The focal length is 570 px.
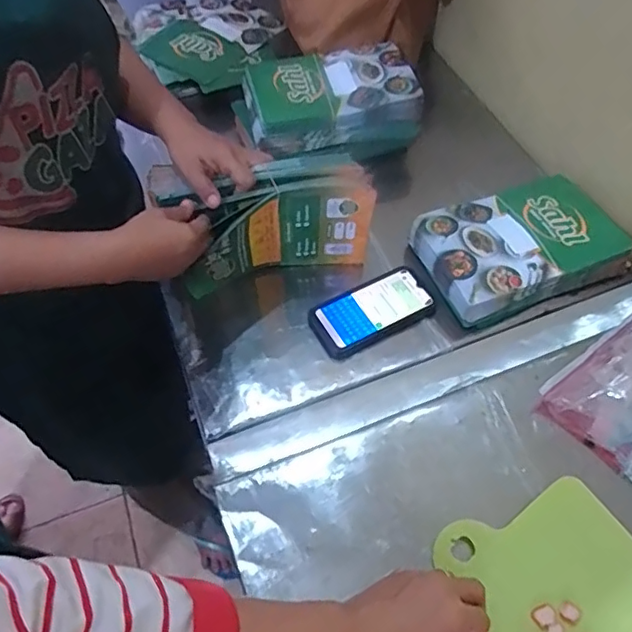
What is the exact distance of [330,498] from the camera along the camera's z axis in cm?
53.0

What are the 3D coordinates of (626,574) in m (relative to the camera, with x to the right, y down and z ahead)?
(0.264, 0.220, 0.484)

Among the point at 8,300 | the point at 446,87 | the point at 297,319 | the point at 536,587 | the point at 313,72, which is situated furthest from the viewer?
the point at 446,87

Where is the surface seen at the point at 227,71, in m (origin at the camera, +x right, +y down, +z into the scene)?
(-0.151, -0.417, 0.971)

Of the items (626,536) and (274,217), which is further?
(274,217)

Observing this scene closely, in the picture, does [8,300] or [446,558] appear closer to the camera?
[446,558]

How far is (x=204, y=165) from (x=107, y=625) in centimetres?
47.4

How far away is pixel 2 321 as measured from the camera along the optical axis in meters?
0.663

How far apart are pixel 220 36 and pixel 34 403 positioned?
70.7cm

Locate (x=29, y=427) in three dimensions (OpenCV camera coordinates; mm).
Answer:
(-420, 163, 834)

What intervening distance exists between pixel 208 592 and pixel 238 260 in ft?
1.459

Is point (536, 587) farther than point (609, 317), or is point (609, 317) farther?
point (609, 317)

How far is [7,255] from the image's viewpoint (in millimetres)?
497

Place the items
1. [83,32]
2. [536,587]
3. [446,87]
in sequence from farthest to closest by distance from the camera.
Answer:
[446,87]
[83,32]
[536,587]

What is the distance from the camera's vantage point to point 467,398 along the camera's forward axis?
583 millimetres

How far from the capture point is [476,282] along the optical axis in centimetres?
69.9

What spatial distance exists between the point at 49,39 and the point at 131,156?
1.265ft

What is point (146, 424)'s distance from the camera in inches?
35.53

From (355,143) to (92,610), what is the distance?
728 millimetres

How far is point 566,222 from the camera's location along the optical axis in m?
0.756

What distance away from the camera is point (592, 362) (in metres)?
0.575

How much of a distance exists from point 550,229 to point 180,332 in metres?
0.500

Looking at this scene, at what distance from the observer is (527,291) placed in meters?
0.715
